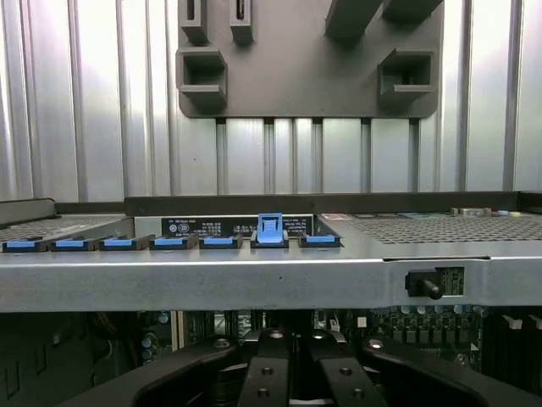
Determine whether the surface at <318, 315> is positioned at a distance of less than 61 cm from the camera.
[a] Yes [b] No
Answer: [a] Yes
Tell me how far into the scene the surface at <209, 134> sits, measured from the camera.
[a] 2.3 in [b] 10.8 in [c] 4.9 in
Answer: [b] 10.8 in
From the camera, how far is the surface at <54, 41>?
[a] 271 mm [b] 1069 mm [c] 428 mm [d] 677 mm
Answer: [a] 271 mm
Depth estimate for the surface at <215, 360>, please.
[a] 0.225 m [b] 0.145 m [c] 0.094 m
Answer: [c] 0.094 m
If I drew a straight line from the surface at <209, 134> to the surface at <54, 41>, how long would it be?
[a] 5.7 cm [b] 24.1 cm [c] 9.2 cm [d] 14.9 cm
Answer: [d] 14.9 cm
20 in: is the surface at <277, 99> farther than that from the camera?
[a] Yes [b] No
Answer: [b] No
